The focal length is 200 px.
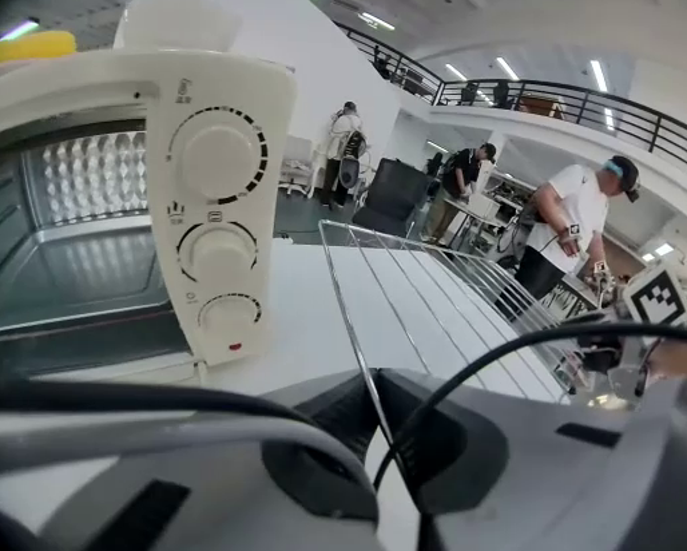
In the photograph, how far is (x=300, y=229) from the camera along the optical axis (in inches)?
90.64

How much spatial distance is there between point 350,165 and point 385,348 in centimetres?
298.8

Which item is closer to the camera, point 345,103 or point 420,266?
point 420,266

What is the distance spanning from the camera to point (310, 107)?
2649mm

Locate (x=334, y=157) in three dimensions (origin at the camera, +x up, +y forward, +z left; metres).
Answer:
(1.763, 2.745, 0.170)

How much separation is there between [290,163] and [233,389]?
11.162 ft

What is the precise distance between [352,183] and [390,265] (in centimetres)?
277.3

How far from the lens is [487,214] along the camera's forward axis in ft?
6.804

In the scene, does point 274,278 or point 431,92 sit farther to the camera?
point 431,92

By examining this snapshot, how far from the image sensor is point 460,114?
3.342m

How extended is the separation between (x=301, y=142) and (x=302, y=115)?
43.6 cm

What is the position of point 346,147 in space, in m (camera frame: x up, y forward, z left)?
(1.823, 2.576, -0.003)

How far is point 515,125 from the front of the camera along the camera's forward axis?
228.0 centimetres

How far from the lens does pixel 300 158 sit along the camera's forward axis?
3.128m

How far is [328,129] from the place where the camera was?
9.773 ft

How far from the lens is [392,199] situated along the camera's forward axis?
191.2cm

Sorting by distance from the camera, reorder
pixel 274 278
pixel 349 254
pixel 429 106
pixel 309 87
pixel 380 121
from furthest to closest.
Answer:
pixel 429 106 → pixel 380 121 → pixel 309 87 → pixel 349 254 → pixel 274 278
